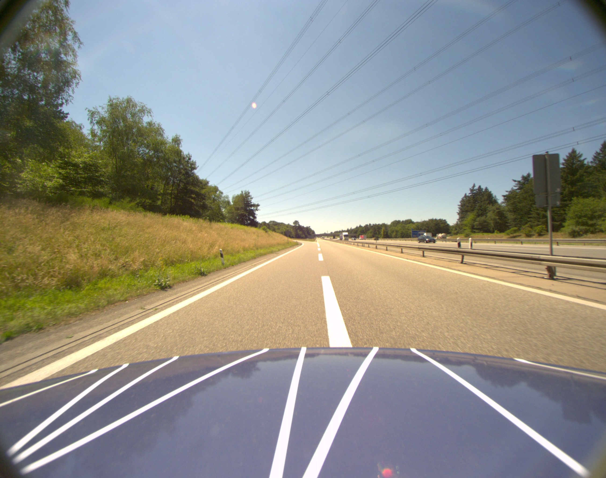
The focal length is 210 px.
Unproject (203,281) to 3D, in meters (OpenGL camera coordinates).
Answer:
(-4.05, -1.63, -8.58)

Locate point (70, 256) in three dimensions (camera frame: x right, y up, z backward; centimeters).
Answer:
(-740, -48, -674)

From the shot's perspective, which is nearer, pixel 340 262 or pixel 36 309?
pixel 36 309

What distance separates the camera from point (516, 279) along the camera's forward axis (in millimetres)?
7337

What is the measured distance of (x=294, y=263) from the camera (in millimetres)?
13987

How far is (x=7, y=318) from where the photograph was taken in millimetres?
4322

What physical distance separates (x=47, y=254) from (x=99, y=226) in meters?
4.35

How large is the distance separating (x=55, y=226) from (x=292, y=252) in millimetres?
18833

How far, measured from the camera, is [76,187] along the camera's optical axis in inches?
804

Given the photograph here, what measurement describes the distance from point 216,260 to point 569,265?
1509 centimetres

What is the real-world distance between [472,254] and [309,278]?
25.2 feet

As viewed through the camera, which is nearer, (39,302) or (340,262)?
(39,302)

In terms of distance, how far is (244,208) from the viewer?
53.6 meters

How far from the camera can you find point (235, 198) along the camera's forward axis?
59.4 m

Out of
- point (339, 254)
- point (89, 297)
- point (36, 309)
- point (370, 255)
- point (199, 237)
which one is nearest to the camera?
point (36, 309)

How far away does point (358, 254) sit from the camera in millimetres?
19212

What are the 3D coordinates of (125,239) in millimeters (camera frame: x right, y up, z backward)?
(-8685, 98, -10324)

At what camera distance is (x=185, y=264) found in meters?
11.0

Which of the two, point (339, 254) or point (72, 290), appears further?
point (339, 254)

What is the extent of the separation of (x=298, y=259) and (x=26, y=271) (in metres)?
13.1

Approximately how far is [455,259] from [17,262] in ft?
62.2

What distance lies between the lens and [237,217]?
196 feet

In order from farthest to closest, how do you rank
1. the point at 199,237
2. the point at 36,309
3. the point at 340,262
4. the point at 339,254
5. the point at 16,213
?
1. the point at 339,254
2. the point at 199,237
3. the point at 340,262
4. the point at 16,213
5. the point at 36,309
